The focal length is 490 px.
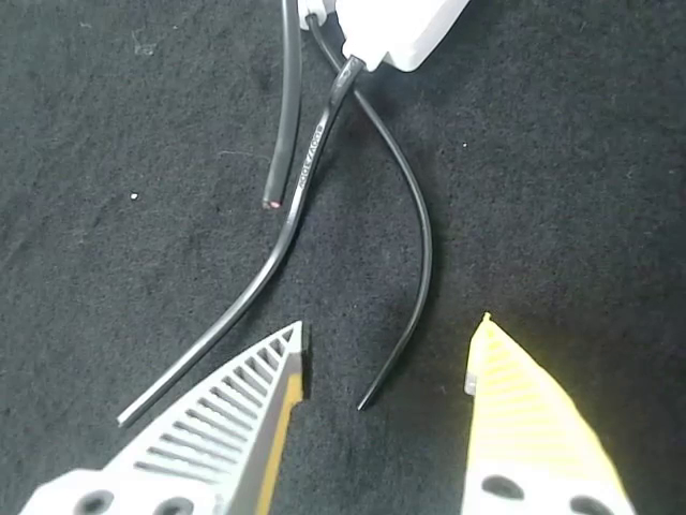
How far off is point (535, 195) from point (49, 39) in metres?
0.184

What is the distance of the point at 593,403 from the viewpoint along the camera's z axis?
13.3 centimetres

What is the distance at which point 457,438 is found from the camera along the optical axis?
0.139 metres

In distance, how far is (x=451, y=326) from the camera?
0.469 ft

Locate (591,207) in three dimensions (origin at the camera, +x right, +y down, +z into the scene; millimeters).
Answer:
(73, -12, 138)

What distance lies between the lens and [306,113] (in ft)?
0.523

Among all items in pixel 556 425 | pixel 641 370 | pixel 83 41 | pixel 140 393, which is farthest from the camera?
pixel 83 41

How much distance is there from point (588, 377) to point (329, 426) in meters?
0.075

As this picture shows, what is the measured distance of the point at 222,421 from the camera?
0.257 ft

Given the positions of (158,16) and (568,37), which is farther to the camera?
(158,16)

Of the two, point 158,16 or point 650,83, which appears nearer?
point 650,83

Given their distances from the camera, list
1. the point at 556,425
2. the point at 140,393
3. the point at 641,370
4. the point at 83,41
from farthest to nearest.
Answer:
the point at 83,41 > the point at 140,393 > the point at 641,370 > the point at 556,425

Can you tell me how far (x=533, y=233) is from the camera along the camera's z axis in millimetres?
141

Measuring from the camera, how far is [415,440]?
14.2cm

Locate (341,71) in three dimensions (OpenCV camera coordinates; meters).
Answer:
(0.003, -0.054, 0.146)

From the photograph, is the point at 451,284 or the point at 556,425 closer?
the point at 556,425

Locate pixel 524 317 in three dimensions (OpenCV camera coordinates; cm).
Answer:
(5.5, 1.9, 13.9)

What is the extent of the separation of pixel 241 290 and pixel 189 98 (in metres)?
0.070

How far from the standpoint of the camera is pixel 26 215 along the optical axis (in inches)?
7.09

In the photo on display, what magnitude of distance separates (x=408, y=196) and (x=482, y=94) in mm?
38

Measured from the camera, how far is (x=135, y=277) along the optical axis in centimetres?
16.7

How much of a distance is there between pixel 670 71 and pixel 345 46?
9.2 centimetres

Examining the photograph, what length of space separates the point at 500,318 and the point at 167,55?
14.2 centimetres
